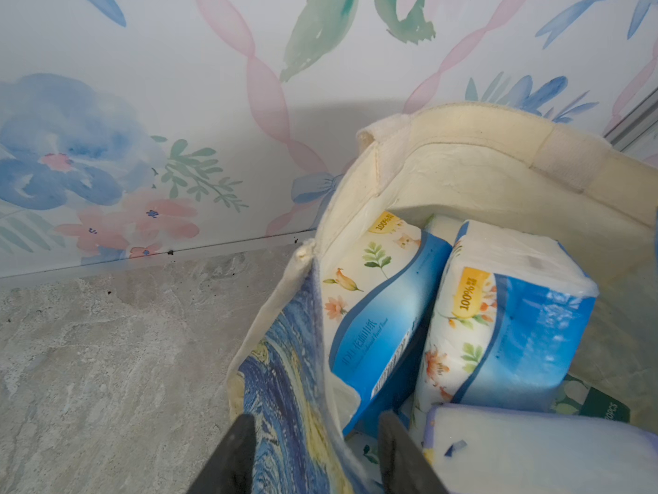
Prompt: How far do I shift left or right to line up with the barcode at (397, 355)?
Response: 5 cm to the right.

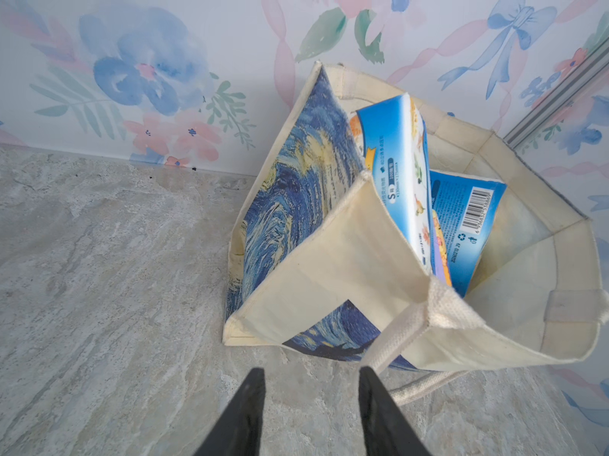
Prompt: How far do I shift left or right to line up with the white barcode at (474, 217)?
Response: 18 cm to the right.

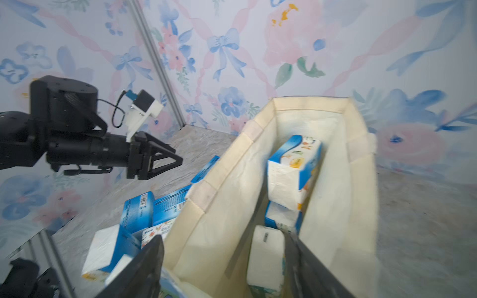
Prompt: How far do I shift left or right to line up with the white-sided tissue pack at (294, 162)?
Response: 12 cm to the right.

